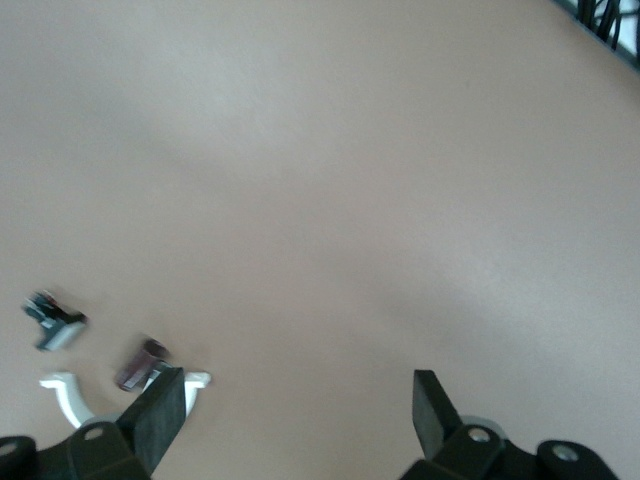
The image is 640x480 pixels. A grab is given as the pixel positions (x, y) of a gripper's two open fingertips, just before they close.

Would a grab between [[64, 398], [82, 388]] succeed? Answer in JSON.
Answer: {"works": true}

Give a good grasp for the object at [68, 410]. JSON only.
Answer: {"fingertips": [[66, 364], [85, 424]]}

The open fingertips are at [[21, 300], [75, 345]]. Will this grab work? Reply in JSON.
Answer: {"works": true}

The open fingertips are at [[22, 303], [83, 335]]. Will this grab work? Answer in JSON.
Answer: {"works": true}

